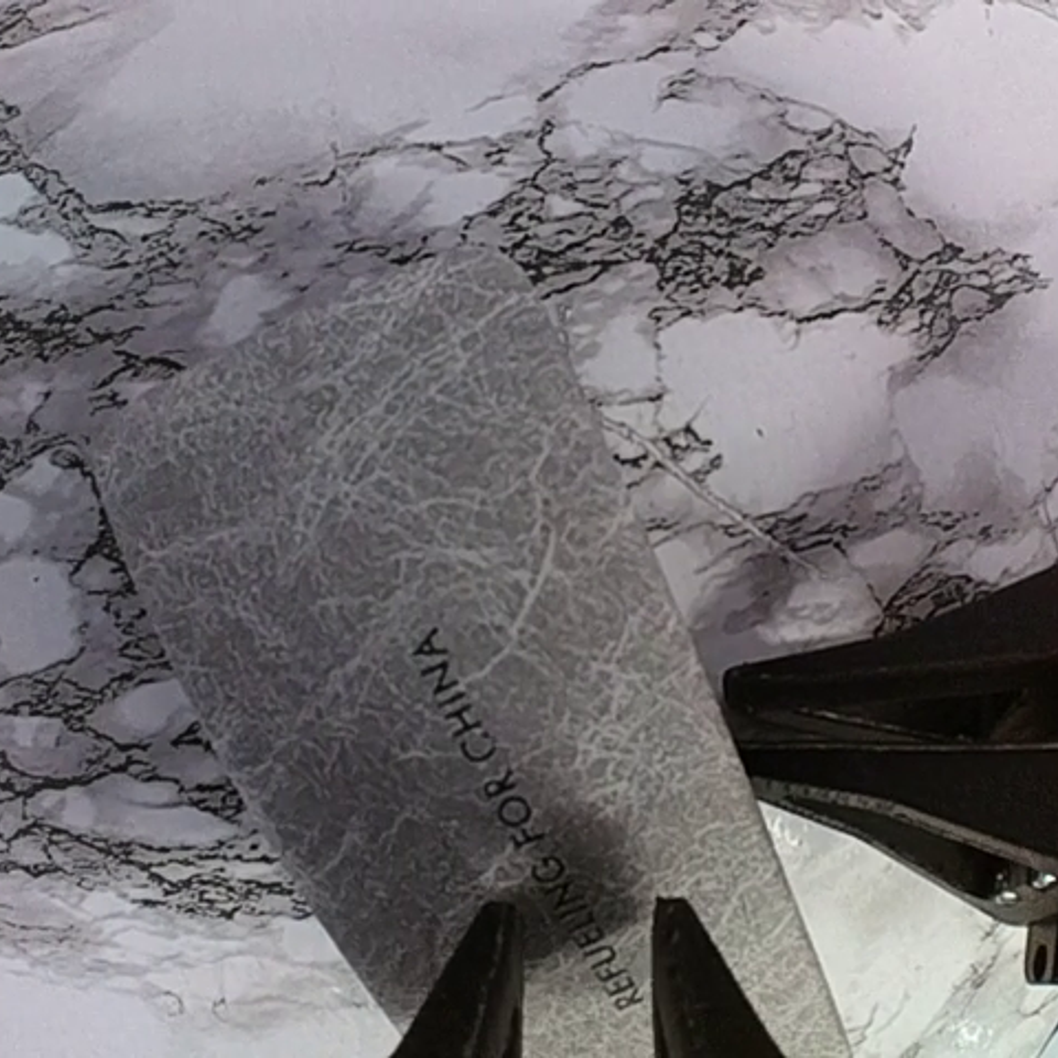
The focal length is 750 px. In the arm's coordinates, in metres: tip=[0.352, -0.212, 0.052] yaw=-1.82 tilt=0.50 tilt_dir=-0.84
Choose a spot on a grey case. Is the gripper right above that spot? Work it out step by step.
Grey case: at (402, 585)
Where the gripper would land: (576, 913)
Gap right in the image ≈ -0.021 m
Gap up in the image ≈ 0.048 m
Image right, in the arm's axes = (cos(yaw), sin(yaw)) = (cos(-1.82), sin(-1.82)) = (-0.247, -0.969)
Image up, in the arm's axes = (-sin(yaw), cos(yaw)) = (0.969, -0.247)
Move = gap right × image right + gap up × image up = -0.021 × (-0.247, -0.969) + 0.048 × (0.969, -0.247) = (0.052, 0.008) m
Target = tip + move = (0.352, -0.212) + (0.052, 0.008) = (0.404, -0.204) m
Distance to move = √(0.052² + 0.008²) = 0.053 m
Lined up (within 0.02 m)? 0.053 ≥ 0.02, so no
